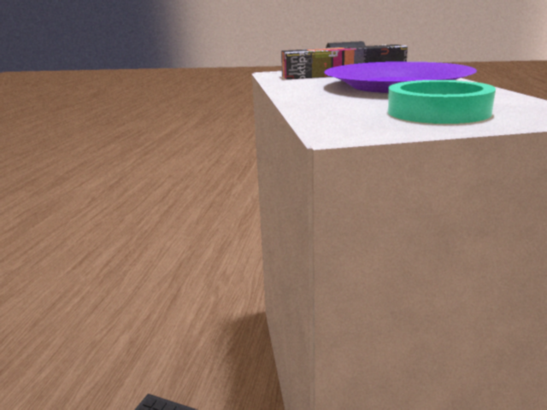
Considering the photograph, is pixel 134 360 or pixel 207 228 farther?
pixel 207 228

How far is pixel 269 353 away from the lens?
2.813 feet

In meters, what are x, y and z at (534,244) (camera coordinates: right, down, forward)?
(0.236, 0.036, 0.411)

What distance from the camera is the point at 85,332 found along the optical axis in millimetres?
935

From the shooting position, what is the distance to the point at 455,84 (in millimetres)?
466

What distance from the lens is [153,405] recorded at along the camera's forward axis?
2.417 feet

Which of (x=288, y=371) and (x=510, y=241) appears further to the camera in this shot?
(x=288, y=371)

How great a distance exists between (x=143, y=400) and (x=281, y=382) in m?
0.23

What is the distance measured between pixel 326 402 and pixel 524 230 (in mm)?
247

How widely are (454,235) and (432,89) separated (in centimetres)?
16.9

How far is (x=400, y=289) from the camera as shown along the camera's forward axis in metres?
0.41

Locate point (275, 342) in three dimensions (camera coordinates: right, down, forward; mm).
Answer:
(4, 239, 792)

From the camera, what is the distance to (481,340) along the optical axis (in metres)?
0.45

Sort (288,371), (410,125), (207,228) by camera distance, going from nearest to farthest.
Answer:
(410,125), (288,371), (207,228)

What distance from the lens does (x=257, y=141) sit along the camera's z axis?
78.3 cm

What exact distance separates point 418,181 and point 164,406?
0.58 m

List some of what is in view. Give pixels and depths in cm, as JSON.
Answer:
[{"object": "plate", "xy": [396, 73], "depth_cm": 65.5}, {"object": "box", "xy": [333, 57], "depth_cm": 68.9}]

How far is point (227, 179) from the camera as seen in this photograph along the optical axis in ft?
5.73
